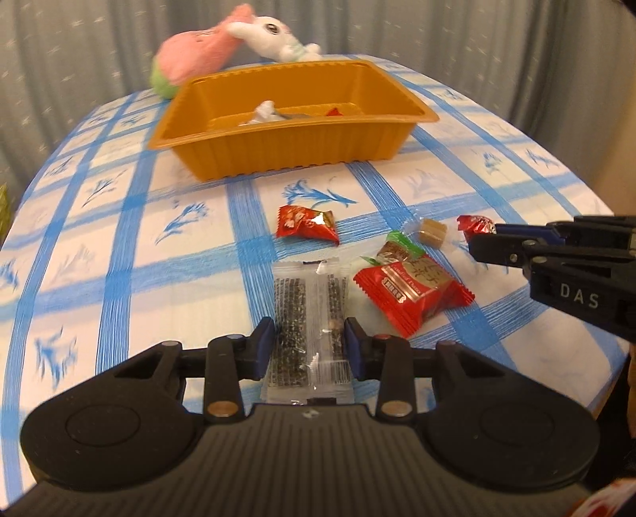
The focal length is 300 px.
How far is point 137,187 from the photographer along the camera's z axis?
28.3 cm

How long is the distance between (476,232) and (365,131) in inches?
5.71

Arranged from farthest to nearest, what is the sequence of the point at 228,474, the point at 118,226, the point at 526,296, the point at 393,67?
the point at 393,67, the point at 118,226, the point at 526,296, the point at 228,474

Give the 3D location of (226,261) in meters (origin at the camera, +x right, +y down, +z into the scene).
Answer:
(-0.061, 0.007, 0.212)

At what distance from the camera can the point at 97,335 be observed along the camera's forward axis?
6.55 inches

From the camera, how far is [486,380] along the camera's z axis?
2.48 inches

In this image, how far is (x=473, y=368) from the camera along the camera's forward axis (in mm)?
77

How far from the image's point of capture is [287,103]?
1.269 feet

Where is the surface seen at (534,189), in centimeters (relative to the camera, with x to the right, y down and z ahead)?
(26.7, -7.3, 27.1)

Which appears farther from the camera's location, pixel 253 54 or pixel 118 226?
pixel 253 54

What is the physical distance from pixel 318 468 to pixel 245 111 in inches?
16.79

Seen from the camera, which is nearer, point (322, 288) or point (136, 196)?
point (322, 288)

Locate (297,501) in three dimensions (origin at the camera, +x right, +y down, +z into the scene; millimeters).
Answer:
(-2, 41, 36)

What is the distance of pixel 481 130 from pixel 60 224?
582mm

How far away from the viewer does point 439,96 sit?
454 mm

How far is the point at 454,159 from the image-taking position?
308mm

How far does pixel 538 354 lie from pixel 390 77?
0.34m

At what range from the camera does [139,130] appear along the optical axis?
0.39 meters

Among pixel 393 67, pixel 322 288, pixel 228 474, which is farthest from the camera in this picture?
pixel 393 67

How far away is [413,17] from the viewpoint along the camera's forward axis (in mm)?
668

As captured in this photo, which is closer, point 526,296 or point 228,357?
point 228,357

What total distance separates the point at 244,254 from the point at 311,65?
0.995 ft

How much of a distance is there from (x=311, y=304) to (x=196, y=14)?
2.867 feet
